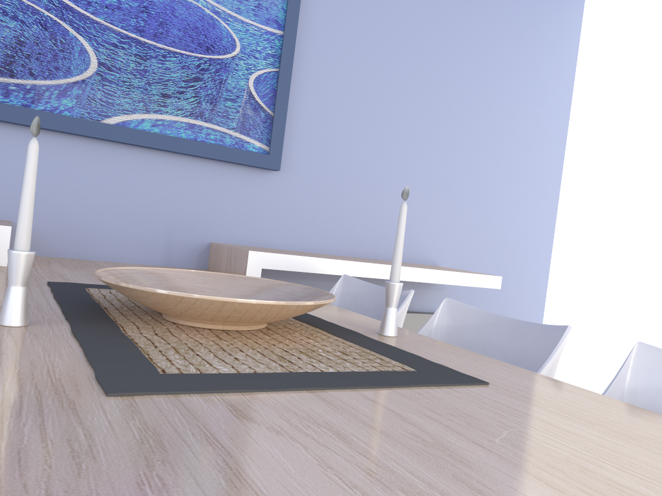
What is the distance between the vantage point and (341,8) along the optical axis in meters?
2.73

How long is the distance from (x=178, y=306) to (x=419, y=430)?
520 mm

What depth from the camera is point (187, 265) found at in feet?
8.08

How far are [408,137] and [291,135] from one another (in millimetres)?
671

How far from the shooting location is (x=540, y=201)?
11.5ft

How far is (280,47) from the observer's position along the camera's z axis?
2.52 m

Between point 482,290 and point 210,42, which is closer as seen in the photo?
point 210,42

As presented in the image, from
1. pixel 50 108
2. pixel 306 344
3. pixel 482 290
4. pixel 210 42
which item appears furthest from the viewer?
pixel 482 290

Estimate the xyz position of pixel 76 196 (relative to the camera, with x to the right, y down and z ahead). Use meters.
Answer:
(-0.99, -0.20, 2.23)

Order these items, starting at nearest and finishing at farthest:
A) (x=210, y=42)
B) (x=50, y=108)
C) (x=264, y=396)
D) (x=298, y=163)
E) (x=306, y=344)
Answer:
(x=264, y=396) < (x=306, y=344) < (x=50, y=108) < (x=210, y=42) < (x=298, y=163)

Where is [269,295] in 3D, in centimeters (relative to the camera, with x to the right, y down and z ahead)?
(-15, 11, 137)

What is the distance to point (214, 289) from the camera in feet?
4.54

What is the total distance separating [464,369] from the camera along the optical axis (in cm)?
104

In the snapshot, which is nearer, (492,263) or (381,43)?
(381,43)

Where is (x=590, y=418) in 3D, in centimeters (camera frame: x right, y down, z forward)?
(36, 24, 80)

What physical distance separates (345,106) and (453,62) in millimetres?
732

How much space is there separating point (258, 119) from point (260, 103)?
2.8 inches

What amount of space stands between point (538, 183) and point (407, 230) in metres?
1.01

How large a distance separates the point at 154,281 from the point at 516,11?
283 centimetres

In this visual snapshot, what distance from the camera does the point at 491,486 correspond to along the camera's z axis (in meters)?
0.52

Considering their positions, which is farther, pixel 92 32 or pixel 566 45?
pixel 566 45

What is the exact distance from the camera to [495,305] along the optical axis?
3.37 metres

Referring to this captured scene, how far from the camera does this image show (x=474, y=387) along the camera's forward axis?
90 cm
